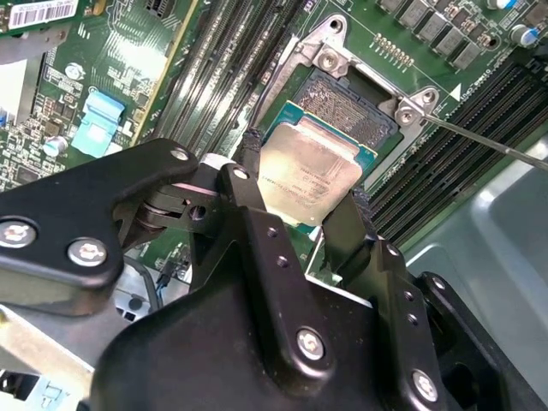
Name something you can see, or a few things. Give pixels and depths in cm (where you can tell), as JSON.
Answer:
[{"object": "thin metal locking lever", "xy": [479, 141]}, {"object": "cpu", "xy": [312, 171], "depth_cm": 14.2}]

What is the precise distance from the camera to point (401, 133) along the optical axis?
0.559ft

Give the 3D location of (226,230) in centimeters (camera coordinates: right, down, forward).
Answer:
(-1.3, 0.7, 9.4)

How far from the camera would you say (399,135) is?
17.2 cm

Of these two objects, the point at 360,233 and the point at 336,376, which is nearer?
the point at 336,376

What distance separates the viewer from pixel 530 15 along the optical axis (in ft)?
0.46

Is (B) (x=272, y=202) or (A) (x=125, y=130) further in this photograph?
(A) (x=125, y=130)

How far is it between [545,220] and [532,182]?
0.02 meters

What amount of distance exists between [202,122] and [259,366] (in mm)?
134

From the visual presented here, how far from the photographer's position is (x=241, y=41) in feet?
0.49

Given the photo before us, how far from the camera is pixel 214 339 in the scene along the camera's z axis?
0.06 metres

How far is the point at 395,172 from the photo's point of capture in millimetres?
184

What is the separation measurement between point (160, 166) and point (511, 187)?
178 mm

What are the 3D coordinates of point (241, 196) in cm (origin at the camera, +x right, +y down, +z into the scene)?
(-0.9, -0.2, 9.9)

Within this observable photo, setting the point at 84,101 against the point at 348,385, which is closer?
the point at 348,385

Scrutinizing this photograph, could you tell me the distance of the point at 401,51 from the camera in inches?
5.89

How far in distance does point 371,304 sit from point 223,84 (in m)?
0.12

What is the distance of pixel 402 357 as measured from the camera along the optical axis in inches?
2.79
